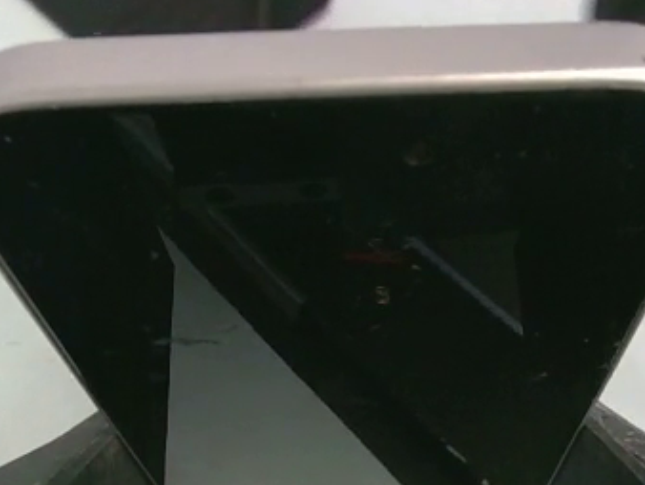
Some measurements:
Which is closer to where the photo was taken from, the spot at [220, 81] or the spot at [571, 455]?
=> Looks like the spot at [220, 81].
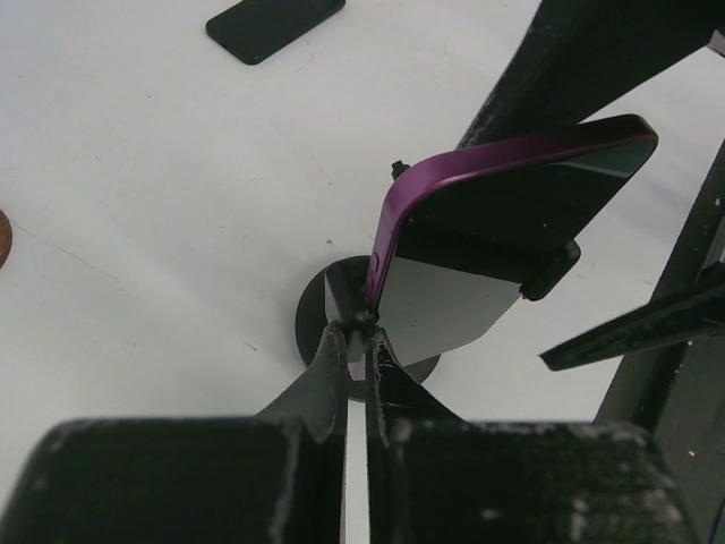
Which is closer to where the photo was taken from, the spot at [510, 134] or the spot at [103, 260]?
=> Looks like the spot at [510, 134].
